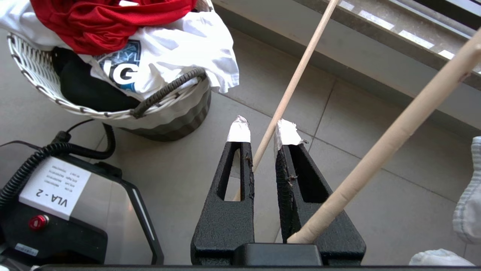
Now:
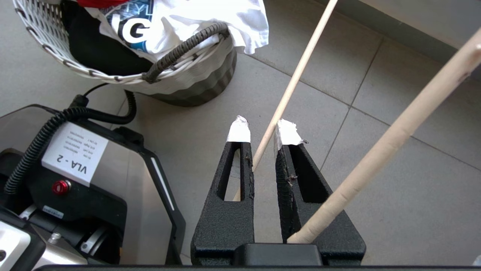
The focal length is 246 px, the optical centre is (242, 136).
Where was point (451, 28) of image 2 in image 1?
[385, 72]
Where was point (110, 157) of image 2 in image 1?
[92, 189]
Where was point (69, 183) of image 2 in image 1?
[47, 218]
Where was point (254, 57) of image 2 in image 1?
[226, 96]
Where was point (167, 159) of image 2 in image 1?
[145, 192]
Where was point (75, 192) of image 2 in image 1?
[53, 227]
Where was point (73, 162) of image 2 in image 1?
[54, 196]
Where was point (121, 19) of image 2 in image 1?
[112, 64]
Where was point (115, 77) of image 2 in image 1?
[105, 113]
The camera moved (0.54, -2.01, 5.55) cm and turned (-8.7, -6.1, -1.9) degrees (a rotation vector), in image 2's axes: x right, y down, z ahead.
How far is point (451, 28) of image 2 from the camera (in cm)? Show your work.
Same point in image 1: (385, 72)
Lens distortion: small
With the camera's turn undone = (385, 72) rotated by (8.7, 6.1, 1.9) degrees = (435, 29)
Disparity in x = 435 - 451 = -16 px
Pixels from centre = 435 - 242 = 193 px
Depth = (focal length * move right - pixels from centre * move ahead) / disparity = (246 * 0.54 - 193 * 5.55) / (-16) = (132.84 - 1071.15) / (-16) = -938.31 / (-16) = 58.6 cm
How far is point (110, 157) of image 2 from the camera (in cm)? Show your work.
Same point in image 1: (92, 189)
Lens distortion: small
With the camera's turn undone = (92, 189) rotated by (8.7, 6.1, 1.9) degrees = (127, 145)
Disparity in x = 127 - 110 = 17 px
Pixels from centre = 127 - 242 = -115 px
Depth = (focal length * move right - pixels from centre * move ahead) / disparity = (246 * 0.54 - (-115) * 5.55) / 17 = (132.84 - (-638.25)) / 17 = 771.09 / 17 = 45.4 cm
